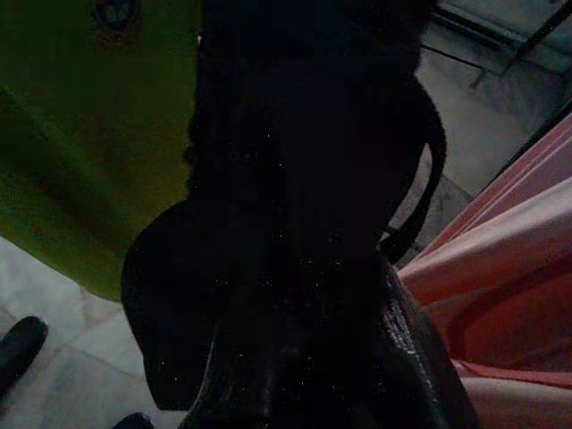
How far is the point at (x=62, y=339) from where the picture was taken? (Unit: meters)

0.694

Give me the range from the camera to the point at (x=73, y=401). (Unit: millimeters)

653

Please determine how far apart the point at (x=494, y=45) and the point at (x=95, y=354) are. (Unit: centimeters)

131.3

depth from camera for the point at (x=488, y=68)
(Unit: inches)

41.5

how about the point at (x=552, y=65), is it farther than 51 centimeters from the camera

Yes

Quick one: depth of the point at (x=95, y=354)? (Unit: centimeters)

68.9

